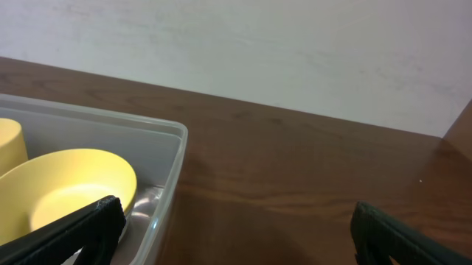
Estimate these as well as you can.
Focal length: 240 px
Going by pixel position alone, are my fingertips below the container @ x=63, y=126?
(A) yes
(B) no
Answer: A
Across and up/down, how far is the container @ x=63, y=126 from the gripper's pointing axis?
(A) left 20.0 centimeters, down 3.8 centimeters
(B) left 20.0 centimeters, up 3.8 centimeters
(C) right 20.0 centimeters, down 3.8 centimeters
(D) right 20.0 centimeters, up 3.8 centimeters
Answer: A
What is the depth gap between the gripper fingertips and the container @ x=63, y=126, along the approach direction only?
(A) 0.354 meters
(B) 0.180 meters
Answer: B
